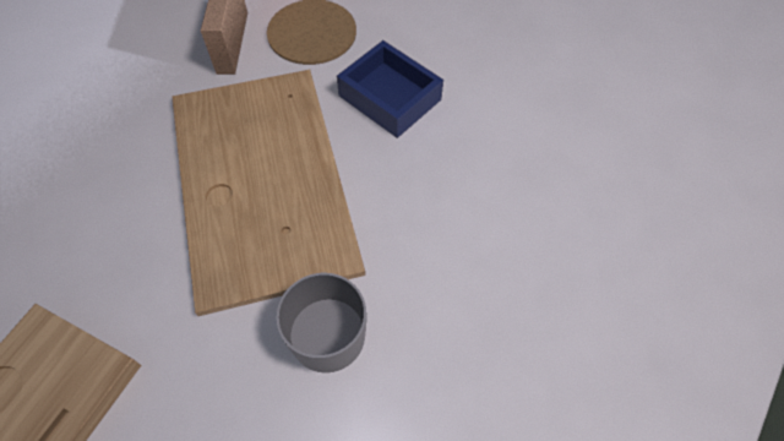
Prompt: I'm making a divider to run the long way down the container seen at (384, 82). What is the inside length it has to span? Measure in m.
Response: 0.061

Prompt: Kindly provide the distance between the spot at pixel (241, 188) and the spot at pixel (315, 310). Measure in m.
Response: 0.125

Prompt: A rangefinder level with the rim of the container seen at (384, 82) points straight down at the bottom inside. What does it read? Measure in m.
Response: 0.021

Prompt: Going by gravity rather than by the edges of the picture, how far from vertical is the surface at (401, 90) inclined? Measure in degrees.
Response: 90

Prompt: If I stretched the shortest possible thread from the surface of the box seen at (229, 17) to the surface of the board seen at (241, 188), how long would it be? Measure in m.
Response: 0.018

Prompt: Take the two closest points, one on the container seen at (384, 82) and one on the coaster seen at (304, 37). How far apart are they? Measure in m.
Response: 0.035

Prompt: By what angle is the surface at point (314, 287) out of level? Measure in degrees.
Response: 87

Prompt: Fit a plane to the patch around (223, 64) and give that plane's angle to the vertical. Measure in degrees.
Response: 0

